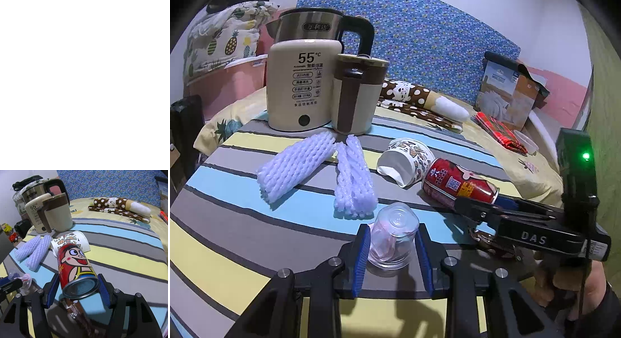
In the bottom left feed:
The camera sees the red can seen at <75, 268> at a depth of 10 centimeters.
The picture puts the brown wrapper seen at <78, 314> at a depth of 10 centimeters.
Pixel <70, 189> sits 107 centimeters from the camera.
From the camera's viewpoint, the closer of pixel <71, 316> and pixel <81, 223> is pixel <71, 316>.
